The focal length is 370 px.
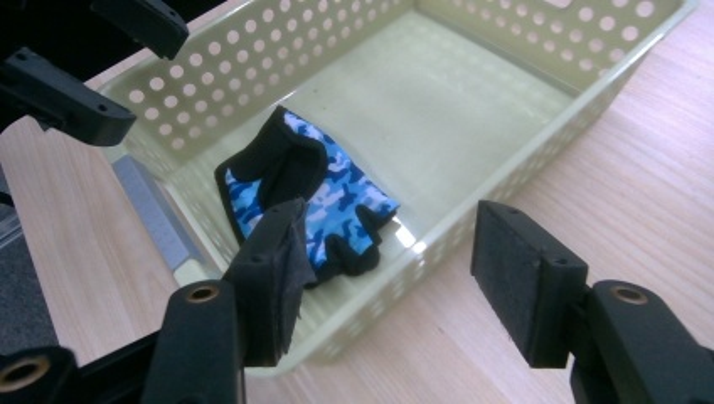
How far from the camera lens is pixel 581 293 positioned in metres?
0.072

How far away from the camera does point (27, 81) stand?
127 millimetres

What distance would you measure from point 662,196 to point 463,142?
0.124m

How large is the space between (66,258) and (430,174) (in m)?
0.269

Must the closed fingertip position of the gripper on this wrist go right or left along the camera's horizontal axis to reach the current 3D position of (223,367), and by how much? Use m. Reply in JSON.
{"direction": "left", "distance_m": 0.028}

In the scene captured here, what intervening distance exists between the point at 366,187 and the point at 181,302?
0.557ft

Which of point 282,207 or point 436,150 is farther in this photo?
point 436,150

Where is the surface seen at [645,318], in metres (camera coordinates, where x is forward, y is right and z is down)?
(0.060, 0.048, 0.019)

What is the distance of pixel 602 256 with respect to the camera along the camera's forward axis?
21.2 cm

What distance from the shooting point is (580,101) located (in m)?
0.167

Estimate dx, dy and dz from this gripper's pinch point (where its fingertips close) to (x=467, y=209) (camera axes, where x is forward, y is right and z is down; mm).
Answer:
(37, 37, -6)

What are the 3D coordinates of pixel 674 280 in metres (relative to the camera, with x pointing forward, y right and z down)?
(0.200, 0.176, 0.043)

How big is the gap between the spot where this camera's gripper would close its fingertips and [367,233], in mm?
103

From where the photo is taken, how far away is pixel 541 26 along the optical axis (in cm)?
26.2

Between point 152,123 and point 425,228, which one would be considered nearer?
point 425,228

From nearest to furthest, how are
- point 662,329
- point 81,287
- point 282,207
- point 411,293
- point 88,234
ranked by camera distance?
point 662,329 → point 282,207 → point 411,293 → point 81,287 → point 88,234

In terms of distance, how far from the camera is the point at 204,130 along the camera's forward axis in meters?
0.281

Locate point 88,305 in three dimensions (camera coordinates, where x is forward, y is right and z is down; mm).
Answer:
(244, -180, 69)

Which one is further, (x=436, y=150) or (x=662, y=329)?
(x=436, y=150)

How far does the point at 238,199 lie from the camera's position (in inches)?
9.26

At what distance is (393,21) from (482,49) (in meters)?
0.088

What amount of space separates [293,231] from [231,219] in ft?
0.539

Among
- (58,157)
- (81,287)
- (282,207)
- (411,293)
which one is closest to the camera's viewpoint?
(282,207)

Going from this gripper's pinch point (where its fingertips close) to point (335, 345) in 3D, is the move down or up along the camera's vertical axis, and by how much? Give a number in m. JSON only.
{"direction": "down", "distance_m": 0.061}

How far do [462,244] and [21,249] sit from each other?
1.330 metres

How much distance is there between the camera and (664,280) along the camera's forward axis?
201 mm

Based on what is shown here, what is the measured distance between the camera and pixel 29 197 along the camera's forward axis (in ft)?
0.976
